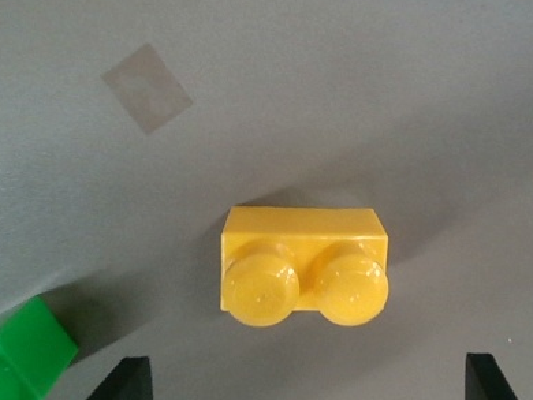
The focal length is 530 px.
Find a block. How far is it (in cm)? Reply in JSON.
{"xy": [290, 258], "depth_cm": 19.3}
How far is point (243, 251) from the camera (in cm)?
18.9
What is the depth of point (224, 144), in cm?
22.1
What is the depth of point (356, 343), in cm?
24.4
